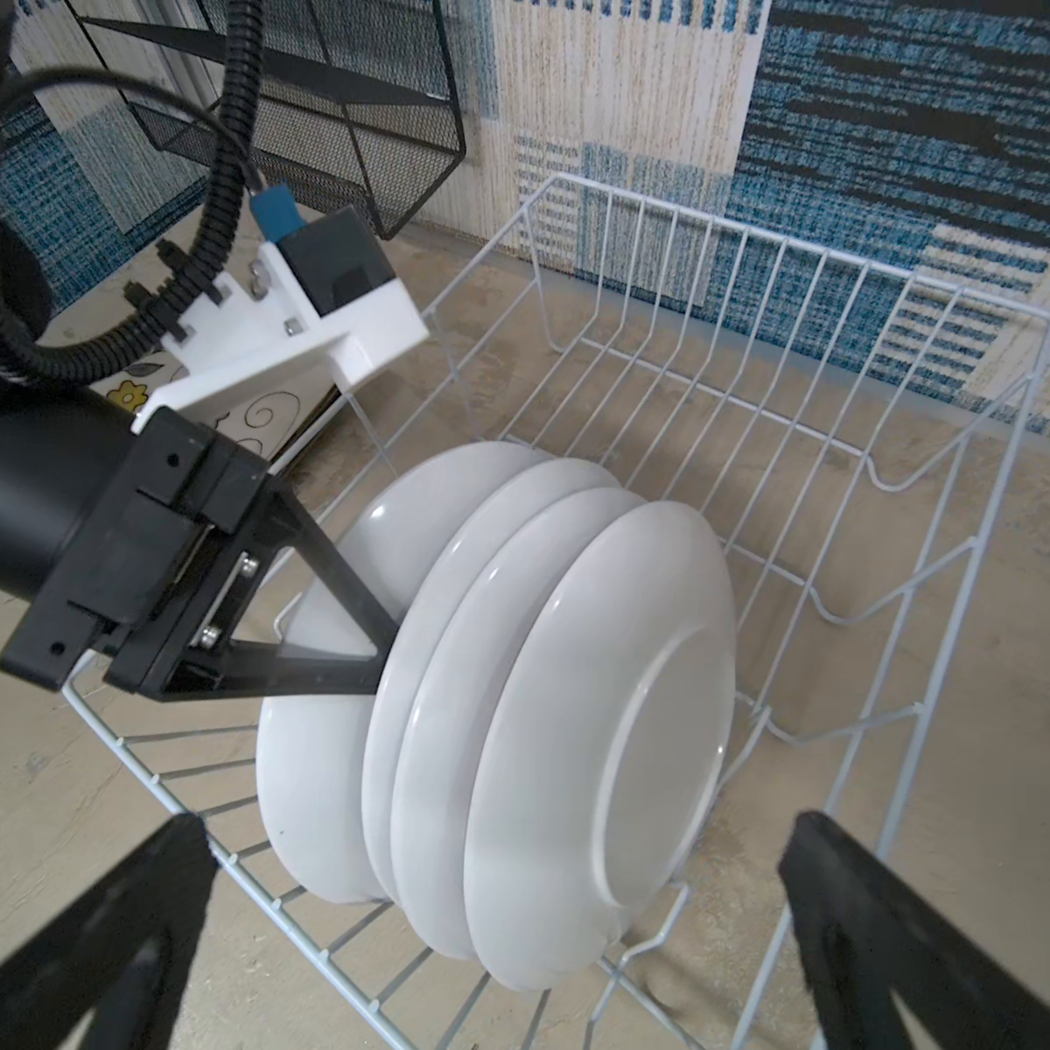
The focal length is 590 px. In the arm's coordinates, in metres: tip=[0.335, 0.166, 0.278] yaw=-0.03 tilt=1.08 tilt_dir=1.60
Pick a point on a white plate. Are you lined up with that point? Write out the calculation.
White plate: at (610, 727)
Where the gripper would land if it went straight down: (531, 913)
Gap right in the image ≈ 0.031 m
Gap up in the image ≈ 0.051 m
Image right, in the arm's axes = (cos(yaw), sin(yaw)) = (cos(-0.03), sin(-0.03)) = (1.000, -0.030)
Image up, in the arm's axes = (-sin(yaw), cos(yaw)) = (0.030, 1.000)
Move = gap right * image right + gap up * image up = 0.031 * (1.000, -0.030) + 0.051 * (0.030, 1.000) = (0.033, 0.050) m
Target = tip + move = (0.335, 0.166) + (0.033, 0.050) = (0.368, 0.216) m
Length of the move = sqrt(0.033^2 + 0.050^2) = 0.060 m
Lined up (within 0.02 m)? 0.060 >= 0.02, so no
